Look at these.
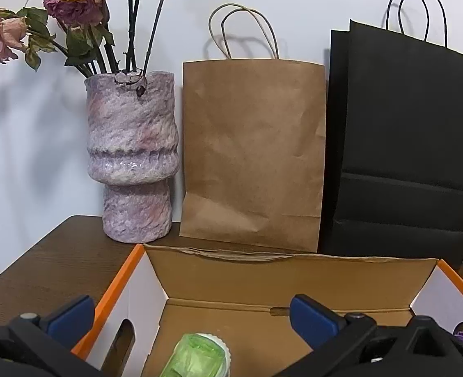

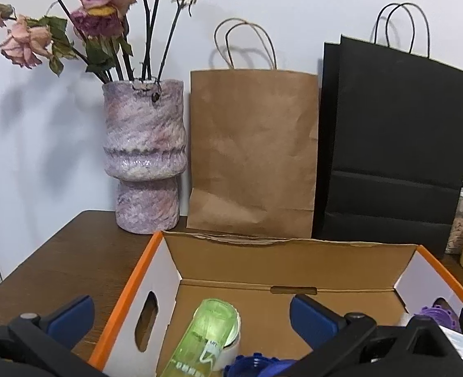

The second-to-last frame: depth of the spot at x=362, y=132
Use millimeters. The depth is 359 millimetres.
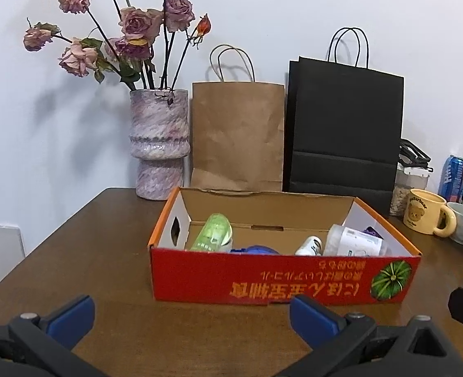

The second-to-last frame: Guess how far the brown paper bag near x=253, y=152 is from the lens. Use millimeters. Depth: 470 millimetres.
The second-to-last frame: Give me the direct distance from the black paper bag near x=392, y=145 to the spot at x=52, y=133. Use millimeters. Roughly 619 millimetres.
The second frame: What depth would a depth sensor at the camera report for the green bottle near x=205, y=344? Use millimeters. That's 196 millimetres.
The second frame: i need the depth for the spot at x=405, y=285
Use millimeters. Around 328 millimetres.
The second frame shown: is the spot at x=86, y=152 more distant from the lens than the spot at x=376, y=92 Yep.
